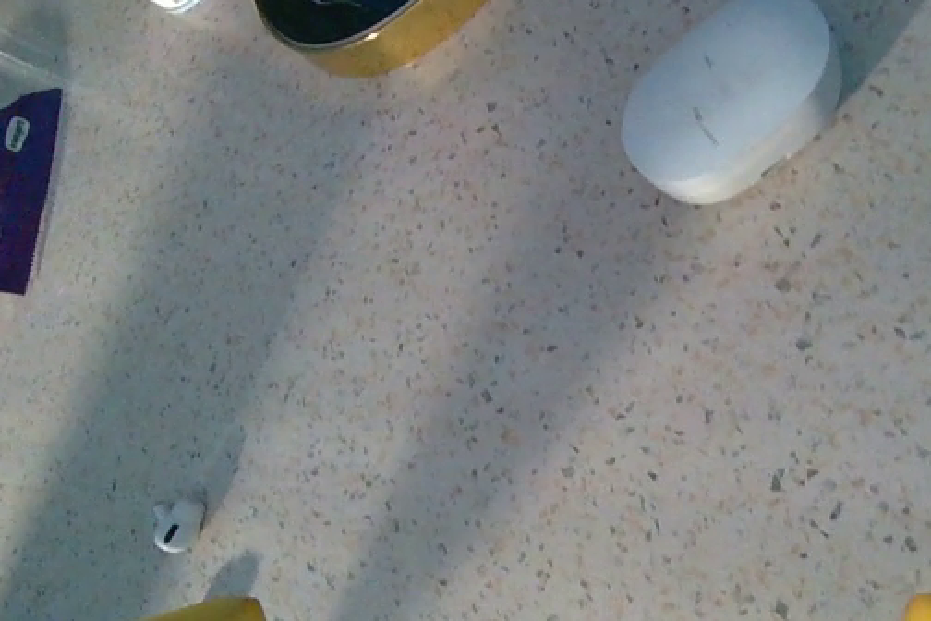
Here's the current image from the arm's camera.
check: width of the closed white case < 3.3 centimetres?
No

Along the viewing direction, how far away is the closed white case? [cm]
Its depth is about 18.2 centimetres.

